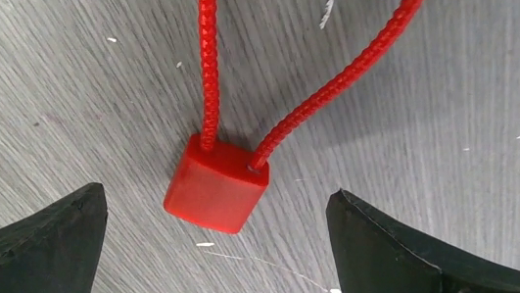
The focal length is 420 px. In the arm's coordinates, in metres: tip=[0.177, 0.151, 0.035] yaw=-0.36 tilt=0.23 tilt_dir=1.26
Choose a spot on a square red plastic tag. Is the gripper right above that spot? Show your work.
Square red plastic tag: at (217, 188)
Going straight down, the gripper lands at: (216, 175)
Gap right in the picture: about 0.000 m
Gap up in the picture: about -0.006 m
Picture right, in the arm's axes = (cos(yaw), sin(yaw)) = (cos(-0.36), sin(-0.36)) = (0.936, -0.352)
Picture up, in the arm's axes = (-sin(yaw), cos(yaw)) = (0.352, 0.936)
Move = gap right * picture right + gap up * picture up = 0.000 * (0.936, -0.352) + (-0.006) * (0.352, 0.936) = (-0.002, -0.006) m
Target = tip + move = (0.177, 0.151) + (-0.002, -0.006) = (0.175, 0.145) m
Length of the move = sqrt((-0.002)^2 + (-0.006)^2) = 0.006 m
Lined up (within 0.02 m)? 0.006 < 0.02, so yes
